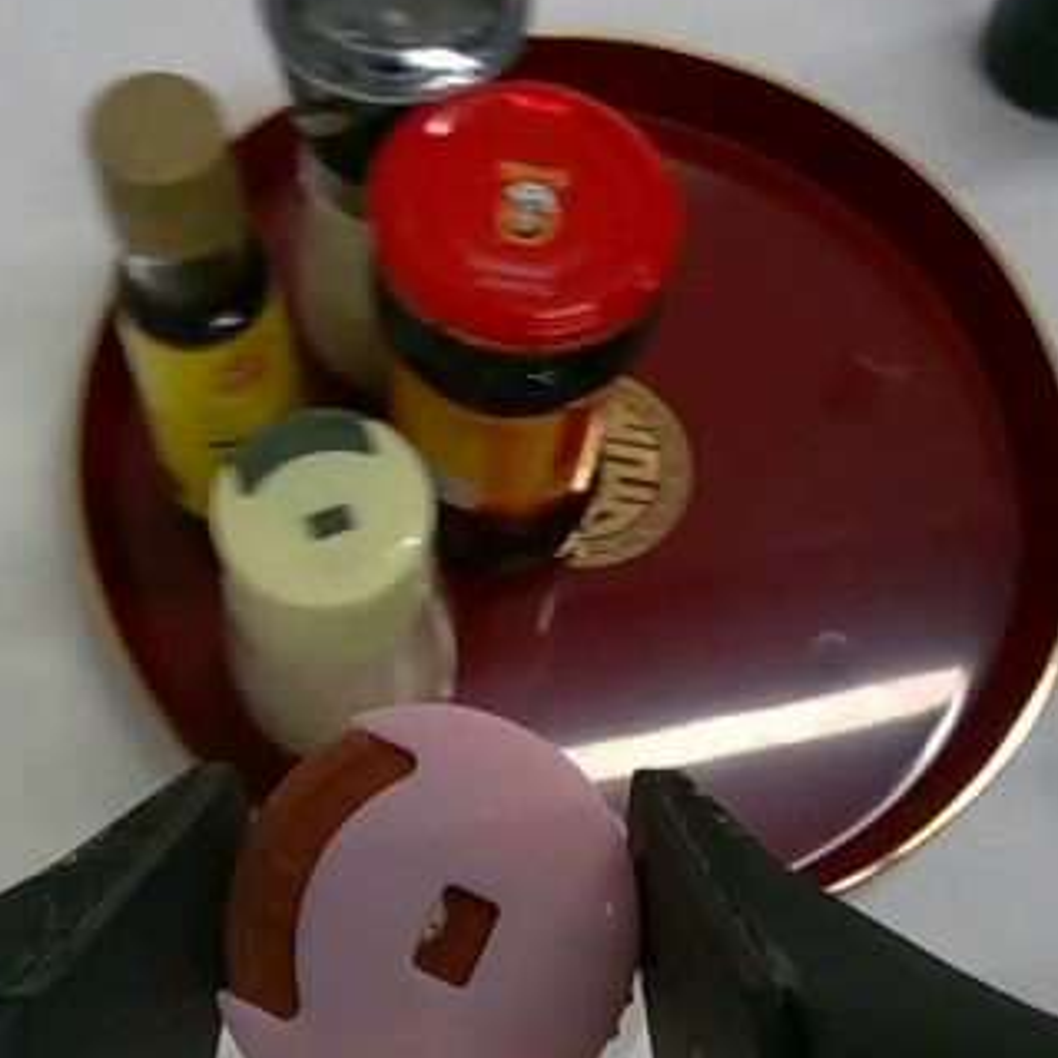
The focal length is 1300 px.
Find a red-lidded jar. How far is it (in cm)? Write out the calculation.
Position in the image: (525, 213)
Opposite edges: (388, 337), (652, 312)
Size in pixels = √((652 - 388)² + (337 - 312)²) = 265 px
True size ≈ 5.7 cm
Distance = focal length × true size / size in pixels = 1300 × 5.7 / 265 = 28.0 cm
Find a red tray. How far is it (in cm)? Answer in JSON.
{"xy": [814, 601], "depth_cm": 39.1}
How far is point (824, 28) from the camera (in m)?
0.47
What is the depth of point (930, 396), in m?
0.42
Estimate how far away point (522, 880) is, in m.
0.13
